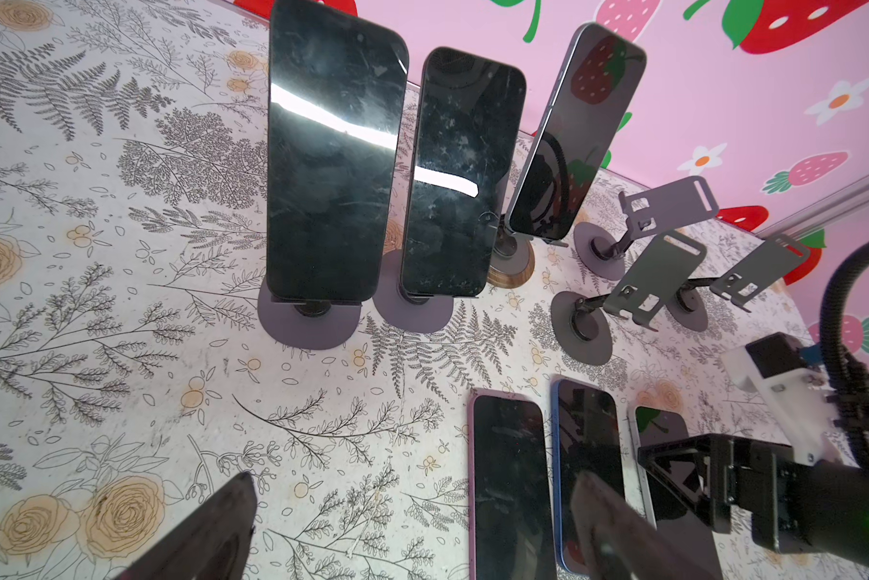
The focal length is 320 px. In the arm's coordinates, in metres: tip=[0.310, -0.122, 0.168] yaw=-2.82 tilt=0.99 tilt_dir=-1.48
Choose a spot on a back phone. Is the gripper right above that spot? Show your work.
Back phone: at (473, 91)
Spot straight below the gripper: (338, 490)
Offset right in the image ≈ 0.042 m
Offset up in the image ≈ 0.208 m
Image right, in the arm's axes = (cos(yaw), sin(yaw)) = (cos(-2.82), sin(-2.82)) = (-0.949, -0.316)
Image up, in the arm's axes = (-sin(yaw), cos(yaw)) = (0.316, -0.949)
Move = offset right × image right + offset up × image up = 0.042 × (-0.949, -0.316) + 0.208 × (0.316, -0.949) = (0.026, -0.211) m
Goal = tip + move = (0.310, -0.122) + (0.026, -0.211) = (0.336, -0.333) m
Length of the move = √(0.026² + (-0.211)²) = 0.213 m
Lined up (within 0.02 m)? 0.213 ≥ 0.02, so no
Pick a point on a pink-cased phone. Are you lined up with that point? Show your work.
Pink-cased phone: at (476, 391)
Spot straight below the gripper: (338, 490)
Offset right in the image ≈ 0.116 m
Offset up in the image ≈ 0.073 m
Image right, in the arm's axes = (cos(yaw), sin(yaw)) = (cos(-2.82), sin(-2.82)) = (-0.949, -0.316)
Image up, in the arm's axes = (-sin(yaw), cos(yaw)) = (0.316, -0.949)
Move = offset right × image right + offset up × image up = 0.116 × (-0.949, -0.316) + 0.073 × (0.316, -0.949) = (-0.087, -0.106) m
Goal = tip + move = (0.310, -0.122) + (-0.087, -0.106) = (0.223, -0.228) m
Length of the move = √((-0.087)² + (-0.106)²) = 0.137 m
Lined up (within 0.02 m)? 0.137 ≥ 0.02, so no
